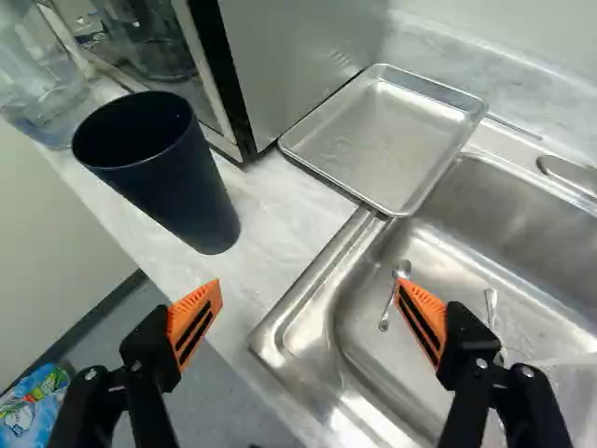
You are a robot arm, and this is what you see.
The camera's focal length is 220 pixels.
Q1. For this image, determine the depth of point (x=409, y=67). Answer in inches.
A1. 17.8 inches

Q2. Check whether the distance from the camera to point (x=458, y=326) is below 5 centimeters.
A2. no

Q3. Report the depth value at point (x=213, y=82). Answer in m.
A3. 0.225 meters

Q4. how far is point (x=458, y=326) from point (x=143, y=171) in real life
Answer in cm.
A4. 21.5 centimeters

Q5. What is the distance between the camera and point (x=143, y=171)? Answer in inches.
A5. 5.9 inches

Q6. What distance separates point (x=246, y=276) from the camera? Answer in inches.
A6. 11.2 inches

